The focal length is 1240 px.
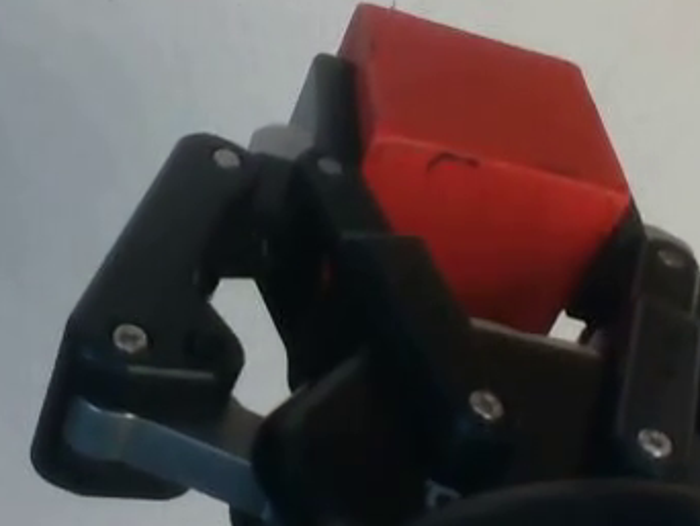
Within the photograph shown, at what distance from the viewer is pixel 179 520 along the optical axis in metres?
0.642

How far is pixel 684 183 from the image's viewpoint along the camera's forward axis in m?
0.539

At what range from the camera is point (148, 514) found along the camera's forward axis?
2.087 feet

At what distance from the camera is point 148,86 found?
0.490m

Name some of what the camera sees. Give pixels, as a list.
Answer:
- cube [484, 187]

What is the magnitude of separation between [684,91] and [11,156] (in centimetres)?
27.3

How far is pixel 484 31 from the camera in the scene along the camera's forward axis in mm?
488

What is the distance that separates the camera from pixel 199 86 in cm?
49.2

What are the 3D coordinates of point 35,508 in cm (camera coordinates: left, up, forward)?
(16.1, -12.6, 62.8)

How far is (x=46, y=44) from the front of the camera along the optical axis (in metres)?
0.476

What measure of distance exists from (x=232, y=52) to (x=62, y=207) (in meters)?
0.102

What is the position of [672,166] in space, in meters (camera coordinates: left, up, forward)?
(-0.135, 0.040, 0.533)

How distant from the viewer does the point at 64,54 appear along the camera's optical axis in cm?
47.9
